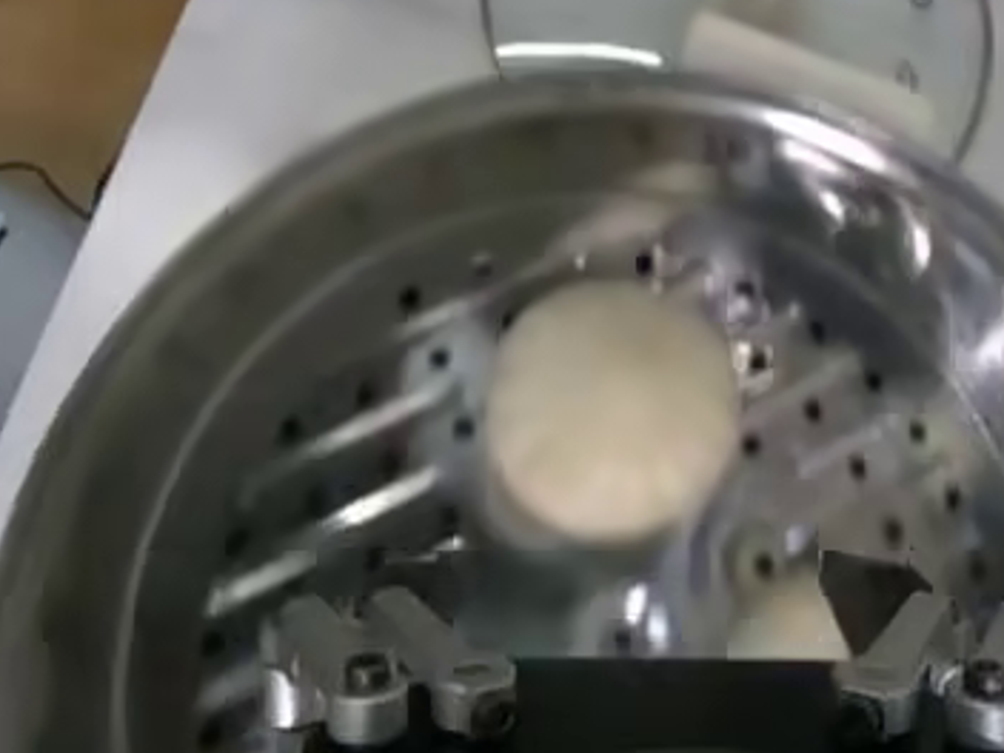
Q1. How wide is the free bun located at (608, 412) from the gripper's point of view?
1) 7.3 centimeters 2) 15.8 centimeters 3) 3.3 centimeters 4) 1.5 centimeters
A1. 1

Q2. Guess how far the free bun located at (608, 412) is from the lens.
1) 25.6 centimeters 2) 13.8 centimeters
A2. 1

